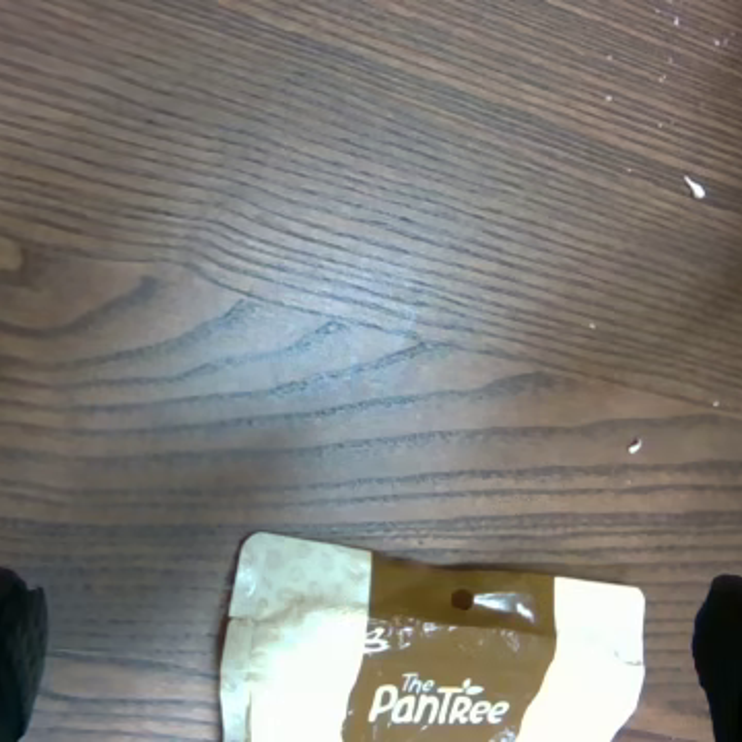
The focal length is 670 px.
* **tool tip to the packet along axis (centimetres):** 8.5
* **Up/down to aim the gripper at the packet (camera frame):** down
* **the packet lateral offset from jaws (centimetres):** right by 1.2
